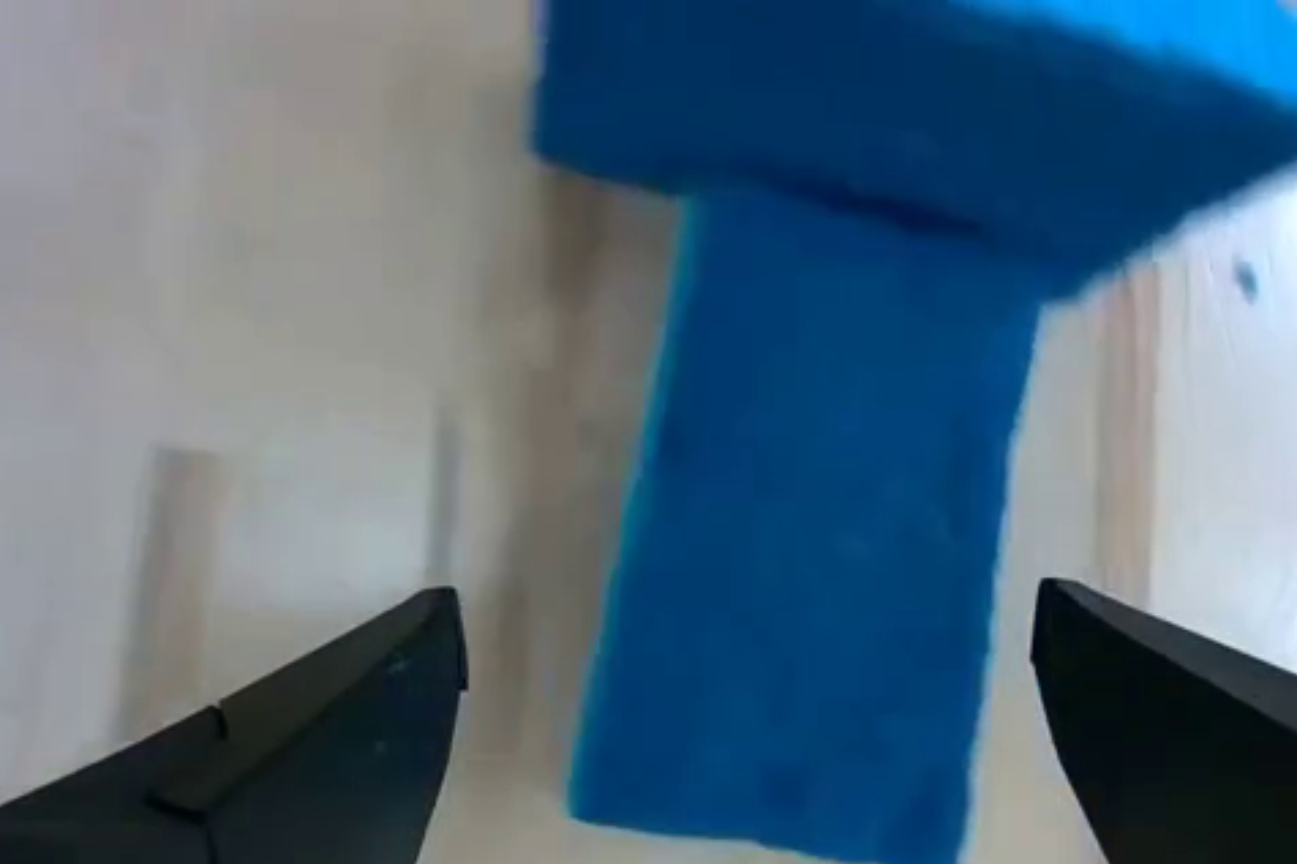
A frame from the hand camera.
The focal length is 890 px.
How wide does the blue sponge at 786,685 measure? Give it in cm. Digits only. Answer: 6.2
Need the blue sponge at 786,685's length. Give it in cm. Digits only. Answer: 10.3
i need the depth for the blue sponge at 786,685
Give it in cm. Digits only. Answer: 14.2
